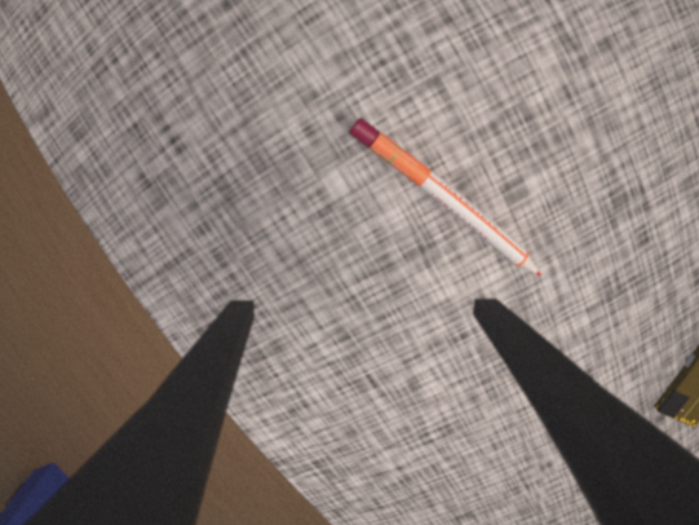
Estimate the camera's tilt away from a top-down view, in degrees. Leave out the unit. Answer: 22
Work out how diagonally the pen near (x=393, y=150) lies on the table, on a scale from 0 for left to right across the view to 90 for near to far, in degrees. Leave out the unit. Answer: 37
